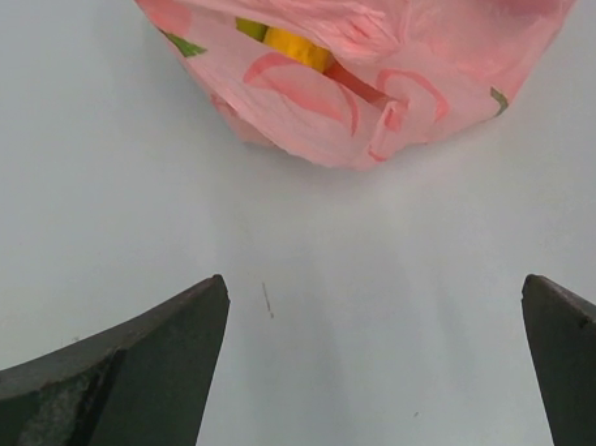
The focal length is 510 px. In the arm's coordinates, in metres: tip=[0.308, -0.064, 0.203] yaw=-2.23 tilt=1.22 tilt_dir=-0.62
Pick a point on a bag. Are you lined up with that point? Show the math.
Bag: at (433, 8)
Going straight down, the gripper lands at: (404, 347)
Offset right in the image ≈ 0.028 m
Offset up in the image ≈ 0.233 m
Image right, in the arm's axes = (cos(yaw), sin(yaw)) = (cos(-2.23), sin(-2.23)) = (-0.612, -0.790)
Image up, in the arm's axes = (-sin(yaw), cos(yaw)) = (0.790, -0.612)
Move = offset right × image right + offset up × image up = 0.028 × (-0.612, -0.790) + 0.233 × (0.790, -0.612) = (0.167, -0.165) m
Goal = tip + move = (0.308, -0.064) + (0.167, -0.165) = (0.475, -0.229) m
Distance to move = √(0.167² + (-0.165)²) = 0.235 m
Lined up (within 0.02 m)? 0.235 ≥ 0.02, so no
